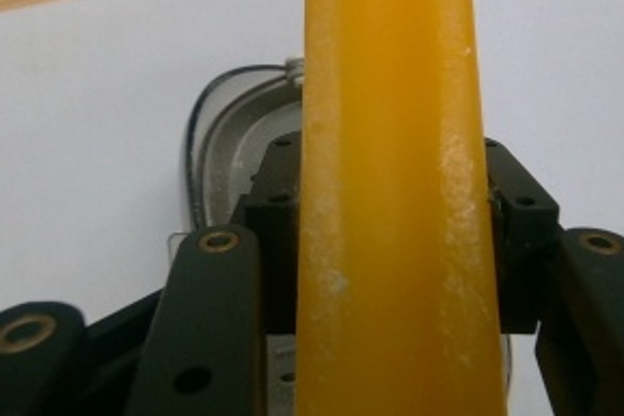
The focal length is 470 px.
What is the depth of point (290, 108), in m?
0.160
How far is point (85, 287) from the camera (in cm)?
16.3
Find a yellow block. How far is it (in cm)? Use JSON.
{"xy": [398, 304], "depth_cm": 7.1}
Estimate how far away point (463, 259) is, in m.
0.073
